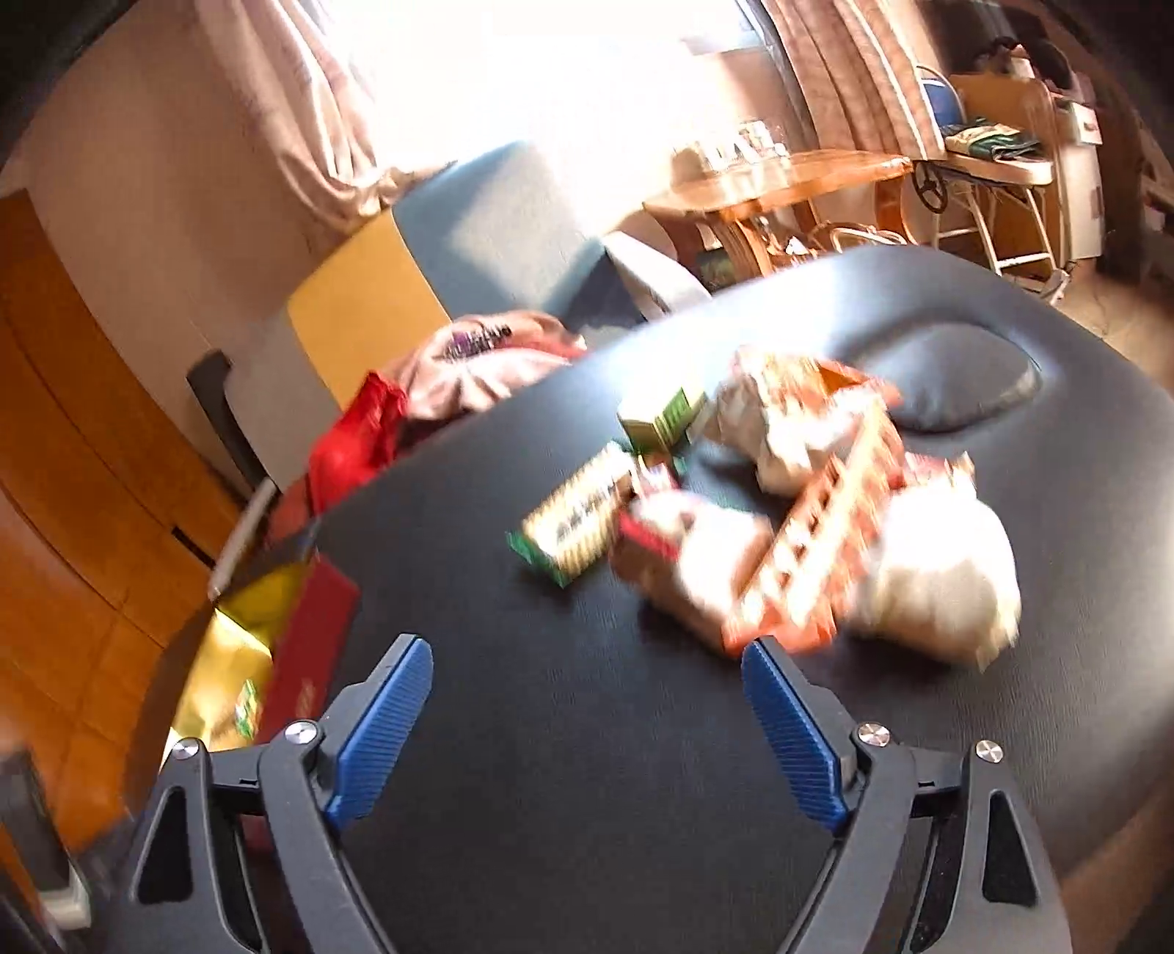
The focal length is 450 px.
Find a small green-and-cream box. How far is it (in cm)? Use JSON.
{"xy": [665, 419], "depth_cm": 30.4}
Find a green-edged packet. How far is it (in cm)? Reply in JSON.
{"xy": [577, 525], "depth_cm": 27.8}
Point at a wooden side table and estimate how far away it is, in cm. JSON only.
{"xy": [778, 184], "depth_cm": 63.0}
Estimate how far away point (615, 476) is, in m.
0.292
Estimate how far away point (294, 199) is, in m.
0.736
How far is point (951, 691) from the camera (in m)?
0.128
